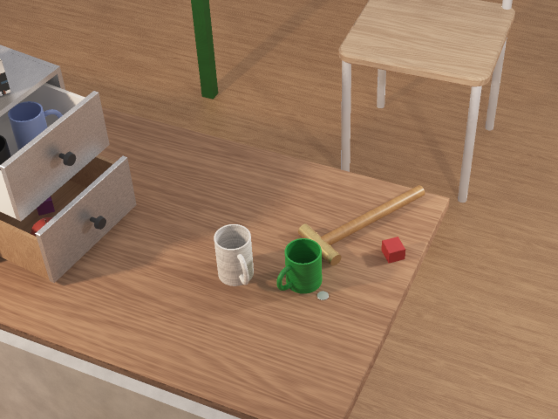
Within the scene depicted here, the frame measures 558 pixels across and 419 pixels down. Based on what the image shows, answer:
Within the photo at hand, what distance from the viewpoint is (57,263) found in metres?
1.807

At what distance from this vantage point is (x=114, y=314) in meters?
1.773

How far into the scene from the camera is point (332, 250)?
6.032ft

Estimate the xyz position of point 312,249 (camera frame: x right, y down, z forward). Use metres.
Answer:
(0.065, 0.077, 1.798)

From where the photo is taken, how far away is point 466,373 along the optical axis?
7.849ft

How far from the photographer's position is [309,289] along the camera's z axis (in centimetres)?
178.7

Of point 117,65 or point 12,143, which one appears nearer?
point 12,143

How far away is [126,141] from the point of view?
7.091 feet

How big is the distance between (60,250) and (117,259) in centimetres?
12.5

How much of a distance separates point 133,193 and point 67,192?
0.164 metres

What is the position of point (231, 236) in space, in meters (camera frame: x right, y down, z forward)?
(-0.093, 0.054, 1.818)

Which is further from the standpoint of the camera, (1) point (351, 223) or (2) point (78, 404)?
(1) point (351, 223)

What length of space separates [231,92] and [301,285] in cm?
166.7

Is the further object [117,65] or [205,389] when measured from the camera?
[117,65]

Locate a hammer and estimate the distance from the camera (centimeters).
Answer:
[357, 223], 189.7 centimeters

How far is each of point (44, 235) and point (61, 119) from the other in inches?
8.66

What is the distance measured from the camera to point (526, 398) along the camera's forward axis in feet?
7.640

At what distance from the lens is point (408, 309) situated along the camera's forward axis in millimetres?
2557
